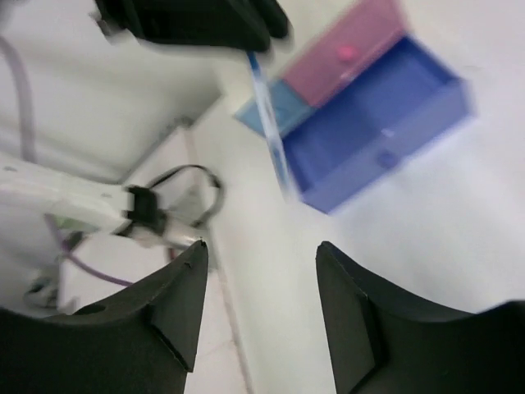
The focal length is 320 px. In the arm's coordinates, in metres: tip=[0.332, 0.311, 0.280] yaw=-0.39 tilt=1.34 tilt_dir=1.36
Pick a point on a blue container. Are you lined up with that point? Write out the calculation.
Blue container: pixel (407, 98)
Where the gripper would land if lowered vertically: (422, 304)
Error right in the picture ≈ 0.034 m, after correcting for the viewing angle (in raw pixels, the point is left of the landing spot)
Error up in the picture ≈ 0.270 m
Picture right, in the arm's axes = (cos(yaw), sin(yaw)) = (cos(-0.39), sin(-0.39)) = (0.925, -0.380)
Picture up, in the arm's axes = (-sin(yaw), cos(yaw)) = (0.380, 0.925)
Move = error right × picture right + error up × picture up = 0.034 × (0.925, -0.380) + 0.270 × (0.380, 0.925) = (0.134, 0.237) m
New position = tip + move = (0.332, 0.311) + (0.134, 0.237) = (0.466, 0.548) m
Length of the move = √(0.134² + 0.237²) = 0.272 m
Lined up (within 0.02 m)? 0.272 ≥ 0.02, so no
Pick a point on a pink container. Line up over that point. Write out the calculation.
Pink container: pixel (371, 28)
Where the gripper would land if lowered vertically: (422, 304)
Error right in the picture ≈ 0.030 m, after correcting for the viewing angle (in raw pixels, the point is left of the landing spot)
Error up in the picture ≈ 0.298 m
Picture right, in the arm's axes = (cos(yaw), sin(yaw)) = (cos(-0.39), sin(-0.39)) = (0.925, -0.380)
Picture up, in the arm's axes = (-sin(yaw), cos(yaw)) = (0.380, 0.925)
Move = error right × picture right + error up × picture up = 0.030 × (0.925, -0.380) + 0.298 × (0.380, 0.925) = (0.141, 0.264) m
New position = tip + move = (0.332, 0.311) + (0.141, 0.264) = (0.473, 0.575) m
Length of the move = √(0.141² + 0.264²) = 0.299 m
Lined up before the move (within 0.02 m)? 0.299 ≥ 0.02, so no
